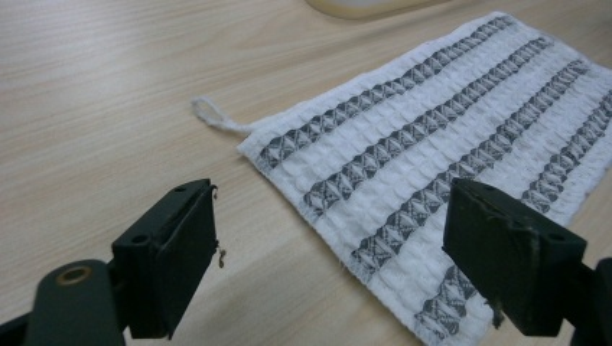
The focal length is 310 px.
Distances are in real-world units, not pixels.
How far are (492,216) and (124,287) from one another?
8.4cm

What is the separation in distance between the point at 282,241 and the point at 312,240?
0.01 metres

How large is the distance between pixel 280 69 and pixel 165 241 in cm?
15.5

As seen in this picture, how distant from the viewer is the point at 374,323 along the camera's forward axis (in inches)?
4.83

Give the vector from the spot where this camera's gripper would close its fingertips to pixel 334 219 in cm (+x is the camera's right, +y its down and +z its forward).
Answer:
(0.3, 1.4, 3.2)

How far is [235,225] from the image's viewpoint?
5.38 inches

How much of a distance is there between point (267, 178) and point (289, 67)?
87 millimetres

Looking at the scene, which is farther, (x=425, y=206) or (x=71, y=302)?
(x=425, y=206)

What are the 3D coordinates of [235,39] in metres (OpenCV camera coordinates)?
(-0.047, -0.090, 0.210)

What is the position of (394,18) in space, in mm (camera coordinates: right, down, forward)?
(74, -129, 259)

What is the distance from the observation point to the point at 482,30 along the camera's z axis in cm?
26.1

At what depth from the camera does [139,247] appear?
63 millimetres

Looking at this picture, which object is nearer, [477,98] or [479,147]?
[479,147]

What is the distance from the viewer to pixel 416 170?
0.560 feet

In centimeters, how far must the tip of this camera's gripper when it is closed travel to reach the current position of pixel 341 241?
3.6

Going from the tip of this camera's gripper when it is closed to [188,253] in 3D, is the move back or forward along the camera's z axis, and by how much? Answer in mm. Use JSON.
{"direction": "back", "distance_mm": 36}

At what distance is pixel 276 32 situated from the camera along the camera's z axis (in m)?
0.22

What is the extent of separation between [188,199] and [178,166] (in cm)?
7.4

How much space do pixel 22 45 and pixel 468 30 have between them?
31.1cm

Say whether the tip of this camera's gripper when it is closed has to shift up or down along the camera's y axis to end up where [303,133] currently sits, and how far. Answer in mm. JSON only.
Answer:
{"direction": "up", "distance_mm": 29}

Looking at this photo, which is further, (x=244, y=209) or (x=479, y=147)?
(x=479, y=147)

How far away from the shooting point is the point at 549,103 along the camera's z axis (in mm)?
219

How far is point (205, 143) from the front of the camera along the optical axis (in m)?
0.16

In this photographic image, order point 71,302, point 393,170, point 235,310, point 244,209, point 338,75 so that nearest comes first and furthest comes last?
point 71,302
point 235,310
point 244,209
point 393,170
point 338,75

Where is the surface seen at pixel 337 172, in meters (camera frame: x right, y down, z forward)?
(0.016, -0.001, 0.161)

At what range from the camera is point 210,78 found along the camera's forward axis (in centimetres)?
18.5

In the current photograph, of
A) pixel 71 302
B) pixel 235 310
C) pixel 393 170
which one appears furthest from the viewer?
pixel 393 170
